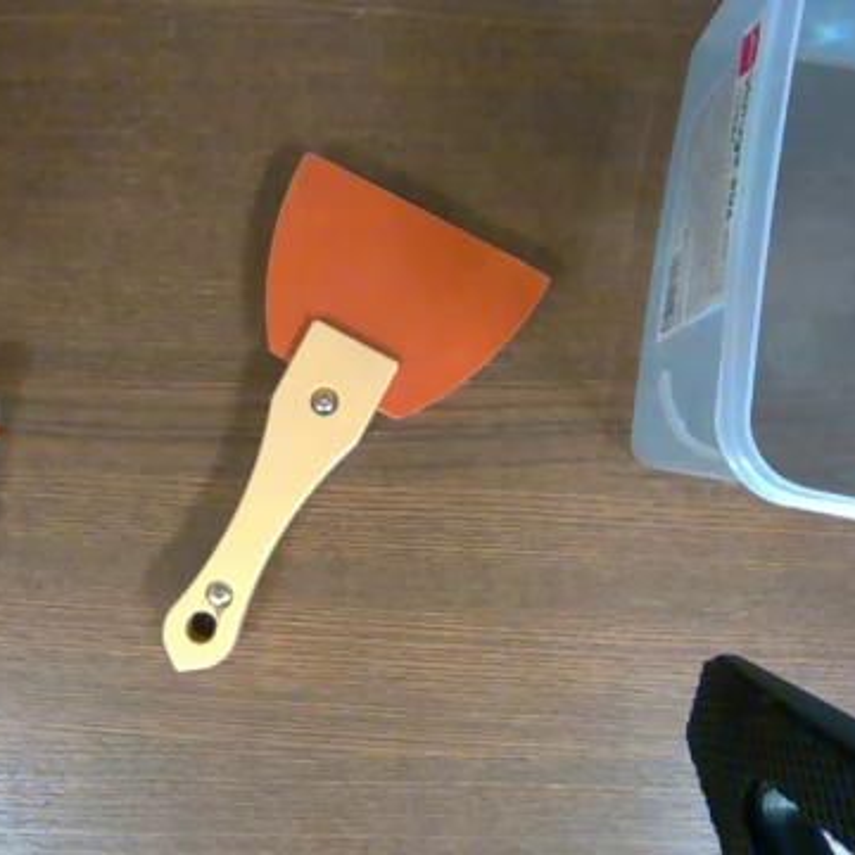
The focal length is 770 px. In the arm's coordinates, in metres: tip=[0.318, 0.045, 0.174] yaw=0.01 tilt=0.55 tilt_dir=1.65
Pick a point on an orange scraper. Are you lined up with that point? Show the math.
Orange scraper: at (402, 300)
Spot straight below the gripper: (353, 571)
Gap right in the picture ≈ 0.018 m
Gap up in the picture ≈ 0.096 m
Picture right, in the arm's axes = (cos(yaw), sin(yaw)) = (cos(0.01), sin(0.01)) = (1.000, 0.010)
Picture up, in the arm's axes = (-sin(yaw), cos(yaw)) = (-0.010, 1.000)
Move = gap right × picture right + gap up × picture up = 0.018 × (1.000, 0.010) + 0.096 × (-0.010, 1.000) = (0.017, 0.096) m
Target = tip + move = (0.318, 0.045) + (0.017, 0.096) = (0.335, 0.141) m
Length of the move = √(0.017² + 0.096²) = 0.097 m
Lined up (within 0.02 m)? 0.097 ≥ 0.02, so no
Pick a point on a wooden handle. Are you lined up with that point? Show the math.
Wooden handle: at (338, 376)
Spot straight below the gripper: (353, 571)
Gap right in the picture ≈ -0.004 m
Gap up in the picture ≈ 0.068 m
Picture right, in the arm's axes = (cos(yaw), sin(yaw)) = (cos(0.01), sin(0.01)) = (1.000, 0.010)
Picture up, in the arm's axes = (-sin(yaw), cos(yaw)) = (-0.010, 1.000)
Move = gap right × picture right + gap up × picture up = -0.004 × (1.000, 0.010) + 0.068 × (-0.010, 1.000) = (-0.005, 0.068) m
Target = tip + move = (0.318, 0.045) + (-0.005, 0.068) = (0.313, 0.113) m
Length of the move = √((-0.005)² + 0.068²) = 0.068 m
Lined up (within 0.02 m)? 0.068 ≥ 0.02, so no
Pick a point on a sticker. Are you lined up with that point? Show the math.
Sticker: at (713, 167)
Spot straight below the gripper: (353, 571)
Gap right in the picture ≈ 0.105 m
Gap up in the picture ≈ 0.122 m
Picture right, in the arm's axes = (cos(yaw), sin(yaw)) = (cos(0.01), sin(0.01)) = (1.000, 0.010)
Picture up, in the arm's axes = (-sin(yaw), cos(yaw)) = (-0.010, 1.000)
Move = gap right × picture right + gap up × picture up = 0.105 × (1.000, 0.010) + 0.122 × (-0.010, 1.000) = (0.104, 0.123) m
Target = tip + move = (0.318, 0.045) + (0.104, 0.123) = (0.422, 0.168) m
Length of the move = √(0.104² + 0.123²) = 0.161 m
Lined up (within 0.02 m)? 0.161 ≥ 0.02, so no
